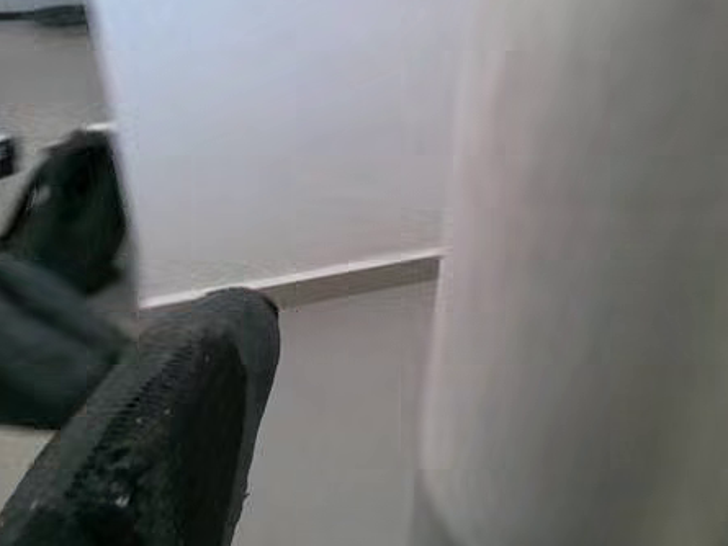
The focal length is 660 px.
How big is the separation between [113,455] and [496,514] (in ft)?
0.122

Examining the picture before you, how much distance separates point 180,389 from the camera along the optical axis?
0.239ft

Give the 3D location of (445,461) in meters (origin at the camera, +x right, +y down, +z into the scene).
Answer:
(0.009, 0.020, 0.071)

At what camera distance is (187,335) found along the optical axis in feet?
0.265

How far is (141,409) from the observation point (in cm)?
6.9

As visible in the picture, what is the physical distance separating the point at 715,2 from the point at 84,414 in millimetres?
68

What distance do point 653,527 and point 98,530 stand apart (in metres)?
0.051

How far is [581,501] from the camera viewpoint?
0.061 metres

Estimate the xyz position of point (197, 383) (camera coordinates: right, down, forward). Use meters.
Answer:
(-0.018, 0.012, 0.075)

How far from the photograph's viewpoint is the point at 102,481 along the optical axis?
0.207 feet

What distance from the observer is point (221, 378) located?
8.1 centimetres

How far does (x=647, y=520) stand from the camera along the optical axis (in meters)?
0.062

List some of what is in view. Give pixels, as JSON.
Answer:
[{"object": "leg", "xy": [614, 250]}]

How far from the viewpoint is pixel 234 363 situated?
0.281 feet

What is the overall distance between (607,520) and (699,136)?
1.44 inches
